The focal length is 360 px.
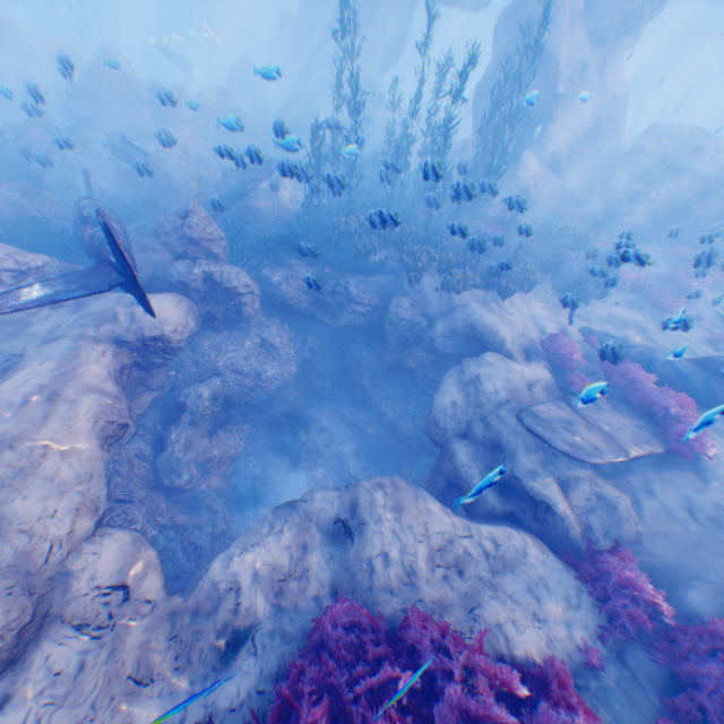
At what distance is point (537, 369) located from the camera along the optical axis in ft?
32.9

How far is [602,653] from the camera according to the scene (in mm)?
5566

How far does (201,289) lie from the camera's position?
32.7ft

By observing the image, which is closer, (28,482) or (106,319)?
(28,482)

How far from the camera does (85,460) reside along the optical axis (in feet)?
20.3

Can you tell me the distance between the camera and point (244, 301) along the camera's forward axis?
11.0 metres

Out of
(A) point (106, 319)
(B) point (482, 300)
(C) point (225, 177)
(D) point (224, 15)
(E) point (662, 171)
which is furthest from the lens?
(D) point (224, 15)

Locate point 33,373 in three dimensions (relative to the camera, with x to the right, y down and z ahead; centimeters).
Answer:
(-605, 22, 666)

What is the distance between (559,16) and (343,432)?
862 inches

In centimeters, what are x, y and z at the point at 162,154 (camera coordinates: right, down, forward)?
(-849, -883, 1539)

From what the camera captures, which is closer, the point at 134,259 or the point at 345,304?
the point at 134,259

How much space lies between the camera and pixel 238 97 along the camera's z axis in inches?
1241

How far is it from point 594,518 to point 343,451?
8.63 meters

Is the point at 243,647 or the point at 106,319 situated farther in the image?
the point at 106,319

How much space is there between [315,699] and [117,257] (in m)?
7.72

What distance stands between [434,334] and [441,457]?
169 inches

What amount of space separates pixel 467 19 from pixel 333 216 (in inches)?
2594

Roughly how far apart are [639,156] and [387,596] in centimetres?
2454

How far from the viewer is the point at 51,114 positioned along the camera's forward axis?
67.7 ft

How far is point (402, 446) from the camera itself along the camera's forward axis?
13312 millimetres

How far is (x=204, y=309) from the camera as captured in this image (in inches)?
401

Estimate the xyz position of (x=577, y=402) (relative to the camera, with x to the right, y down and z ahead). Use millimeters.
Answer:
(2846, 530, 4781)

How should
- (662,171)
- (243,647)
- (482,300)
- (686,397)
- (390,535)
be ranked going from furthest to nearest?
(662,171) → (482,300) → (686,397) → (390,535) → (243,647)
